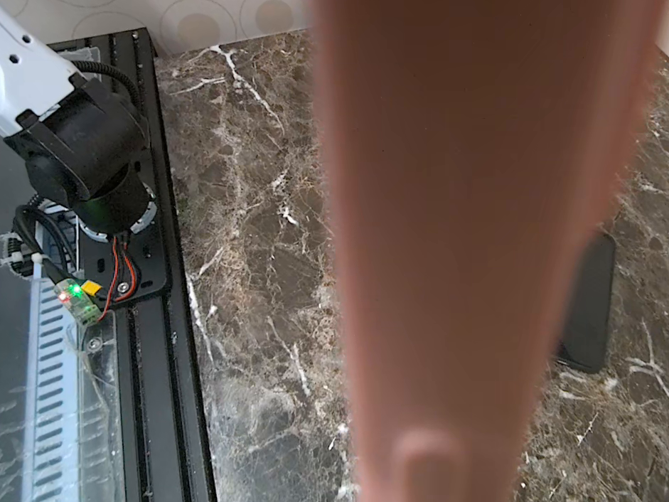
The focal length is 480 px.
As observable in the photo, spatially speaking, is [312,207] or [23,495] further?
[312,207]

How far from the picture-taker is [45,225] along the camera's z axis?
54.6 cm

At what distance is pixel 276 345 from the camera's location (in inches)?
18.22

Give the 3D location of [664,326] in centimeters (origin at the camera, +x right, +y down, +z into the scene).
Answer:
(32.8, 7.1, 42.8)

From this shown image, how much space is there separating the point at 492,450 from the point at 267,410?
409mm

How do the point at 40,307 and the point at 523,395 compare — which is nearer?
the point at 523,395

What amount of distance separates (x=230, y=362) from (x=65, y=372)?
0.442 ft

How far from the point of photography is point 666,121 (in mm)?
562

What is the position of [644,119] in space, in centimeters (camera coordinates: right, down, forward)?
(41.7, -16.4, 56.6)

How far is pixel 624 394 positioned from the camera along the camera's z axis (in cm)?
40.2

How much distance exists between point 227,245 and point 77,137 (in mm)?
160

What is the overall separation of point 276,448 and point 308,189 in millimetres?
252

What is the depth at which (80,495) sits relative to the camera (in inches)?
16.39

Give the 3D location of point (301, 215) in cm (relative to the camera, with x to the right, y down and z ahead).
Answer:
(-3.1, -3.8, 53.3)

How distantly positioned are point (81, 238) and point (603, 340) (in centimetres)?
52.2

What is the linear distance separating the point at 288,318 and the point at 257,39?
413 mm

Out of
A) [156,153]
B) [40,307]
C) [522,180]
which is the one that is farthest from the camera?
[156,153]

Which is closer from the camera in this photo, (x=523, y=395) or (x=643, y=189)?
(x=523, y=395)

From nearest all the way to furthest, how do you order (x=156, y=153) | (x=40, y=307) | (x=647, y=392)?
(x=647, y=392) < (x=40, y=307) < (x=156, y=153)

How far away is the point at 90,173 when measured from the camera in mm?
429

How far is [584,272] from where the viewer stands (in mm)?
461

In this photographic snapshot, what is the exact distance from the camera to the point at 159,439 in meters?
0.43

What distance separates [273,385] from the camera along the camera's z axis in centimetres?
44.4
